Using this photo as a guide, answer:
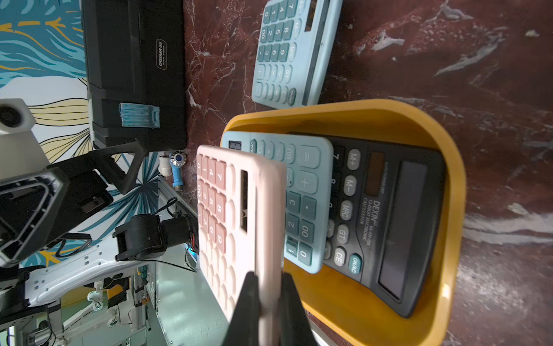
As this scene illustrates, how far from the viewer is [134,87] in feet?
1.373

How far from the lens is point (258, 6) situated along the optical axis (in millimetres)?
293

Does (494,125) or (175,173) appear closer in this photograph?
(494,125)

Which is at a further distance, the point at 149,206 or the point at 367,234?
the point at 149,206

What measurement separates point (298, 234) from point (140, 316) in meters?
1.442

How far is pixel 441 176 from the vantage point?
0.131 metres

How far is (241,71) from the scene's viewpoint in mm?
334

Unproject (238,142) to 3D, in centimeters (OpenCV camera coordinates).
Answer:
(-4.7, -3.6, 24.8)

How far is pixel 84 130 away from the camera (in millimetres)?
568

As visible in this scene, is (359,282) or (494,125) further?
(359,282)

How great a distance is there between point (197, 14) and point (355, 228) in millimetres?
499

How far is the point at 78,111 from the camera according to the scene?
1.799 ft

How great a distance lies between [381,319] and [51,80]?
2.656ft

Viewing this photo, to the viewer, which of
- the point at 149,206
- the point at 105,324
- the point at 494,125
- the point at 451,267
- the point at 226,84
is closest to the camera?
the point at 451,267

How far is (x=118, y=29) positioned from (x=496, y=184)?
0.594 metres

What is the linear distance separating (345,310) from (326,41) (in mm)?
213

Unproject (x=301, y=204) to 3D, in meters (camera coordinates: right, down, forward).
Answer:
(0.023, 0.027, 0.192)

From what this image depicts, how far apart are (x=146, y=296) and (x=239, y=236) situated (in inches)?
51.56

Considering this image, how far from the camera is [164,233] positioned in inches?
18.33

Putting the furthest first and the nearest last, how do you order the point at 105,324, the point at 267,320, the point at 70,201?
the point at 105,324 → the point at 70,201 → the point at 267,320

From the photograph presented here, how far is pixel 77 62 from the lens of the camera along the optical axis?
1.717 ft

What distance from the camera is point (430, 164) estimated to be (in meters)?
0.136

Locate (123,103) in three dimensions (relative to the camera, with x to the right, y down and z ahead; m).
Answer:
(-0.314, -0.133, 0.408)
